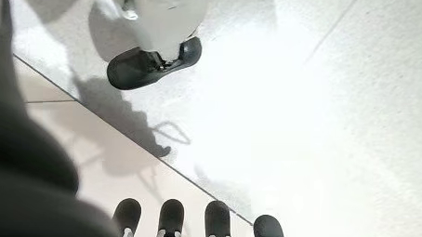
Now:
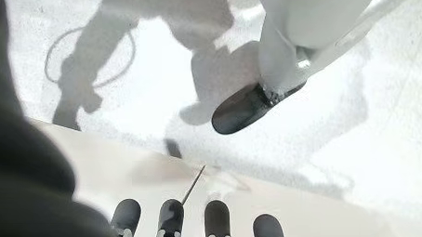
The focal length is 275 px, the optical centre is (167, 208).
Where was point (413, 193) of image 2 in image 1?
[246, 204]
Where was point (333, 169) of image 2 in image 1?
[194, 162]
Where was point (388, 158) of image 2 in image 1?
[237, 168]
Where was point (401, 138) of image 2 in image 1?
[251, 154]
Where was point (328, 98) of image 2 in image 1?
[207, 97]
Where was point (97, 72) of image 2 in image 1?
out of view
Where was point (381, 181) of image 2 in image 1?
[227, 186]
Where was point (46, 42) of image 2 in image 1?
out of view
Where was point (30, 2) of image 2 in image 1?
out of view
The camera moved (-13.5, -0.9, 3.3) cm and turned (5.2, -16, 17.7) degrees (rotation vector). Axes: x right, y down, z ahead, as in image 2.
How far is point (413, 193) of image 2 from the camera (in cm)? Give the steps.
Match in image 1: (246, 204)
Lens distortion: small
Without the rotation = (246, 204) rotated by (-5.2, 16, -17.7) degrees = (336, 190)
Parallax in x = 336 - 413 = -77 px
Pixels from centre = 336 - 167 = 169 px
Depth = (focal length · move right - pixels from centre · move ahead) / parallax = (275 · (-13.5) - 169 · 3.3) / (-77) = (-3712.5 - 557.7) / (-77) = -4270.2 / (-77) = 55.5 cm
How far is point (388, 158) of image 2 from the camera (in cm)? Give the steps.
Match in image 1: (237, 168)
Lens distortion: small
Without the rotation = (237, 168) rotated by (-5.2, 16, -17.7) degrees = (311, 156)
Parallax in x = 311 - 388 = -77 px
Pixels from centre = 311 - 167 = 144 px
Depth = (focal length · move right - pixels from centre · move ahead) / parallax = (275 · (-13.5) - 144 · 3.3) / (-77) = (-3712.5 - 475.2) / (-77) = -4187.7 / (-77) = 54.4 cm
